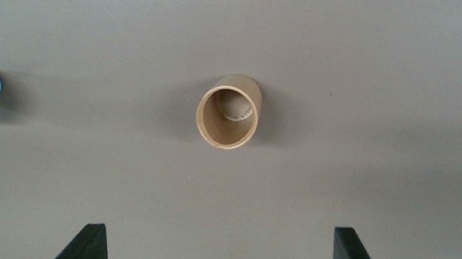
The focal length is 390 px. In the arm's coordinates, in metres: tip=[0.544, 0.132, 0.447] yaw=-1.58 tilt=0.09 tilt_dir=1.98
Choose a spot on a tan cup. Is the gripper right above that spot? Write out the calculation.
Tan cup: at (229, 111)
Spot straight below the gripper: (264, 89)
Gap right in the image: about -0.056 m
Gap up in the image: about -0.033 m
Image right, in the arm's axes = (cos(yaw), sin(yaw)) = (cos(-1.58), sin(-1.58)) = (-0.009, -1.000)
Image up, in the arm's axes = (-sin(yaw), cos(yaw)) = (1.000, -0.009)
Move = gap right * image right + gap up * image up = -0.056 * (-0.009, -1.000) + (-0.033) * (1.000, -0.009) = (-0.032, 0.056) m
Goal = tip + move = (0.544, 0.132) + (-0.032, 0.056) = (0.512, 0.188) m
Length of the move = sqrt((-0.032)^2 + 0.056^2) = 0.064 m
Lined up (within 0.02 m)? 0.064 >= 0.02, so no
